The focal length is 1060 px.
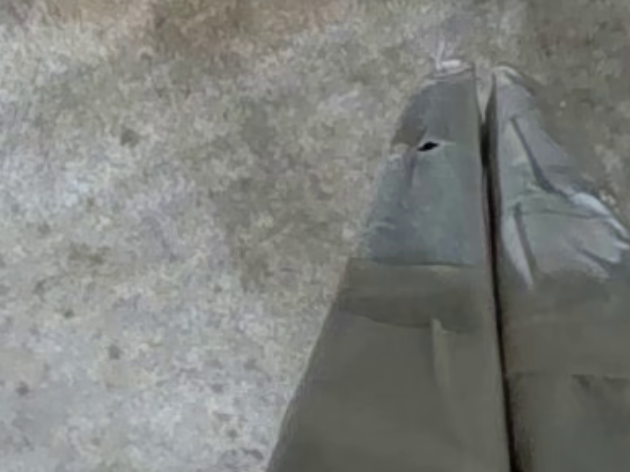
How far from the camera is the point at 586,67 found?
0.469 metres

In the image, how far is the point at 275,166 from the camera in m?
0.498

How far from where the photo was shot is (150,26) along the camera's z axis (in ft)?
1.587

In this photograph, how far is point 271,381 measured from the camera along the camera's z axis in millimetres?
534

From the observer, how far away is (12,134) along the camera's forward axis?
507 millimetres

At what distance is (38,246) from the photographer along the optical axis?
0.523 m

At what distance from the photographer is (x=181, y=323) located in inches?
20.78

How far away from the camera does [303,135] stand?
492mm
